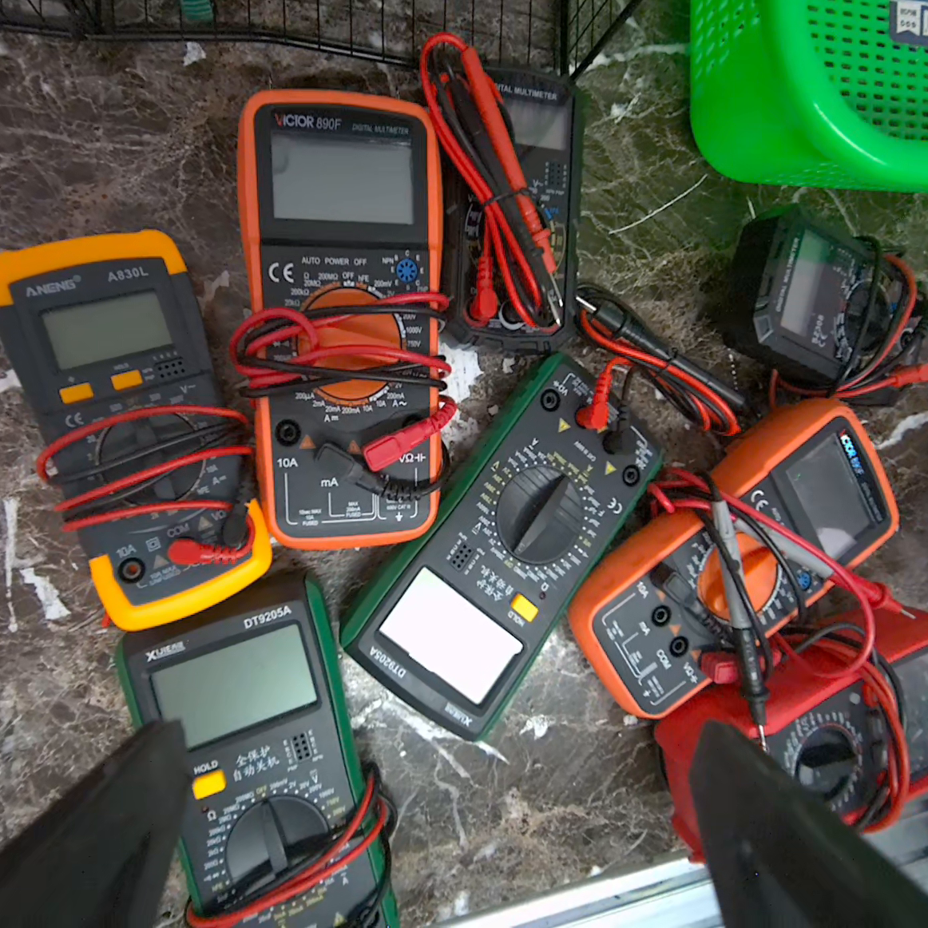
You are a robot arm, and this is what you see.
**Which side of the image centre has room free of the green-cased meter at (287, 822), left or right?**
right

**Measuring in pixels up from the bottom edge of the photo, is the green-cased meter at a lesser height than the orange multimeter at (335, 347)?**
yes

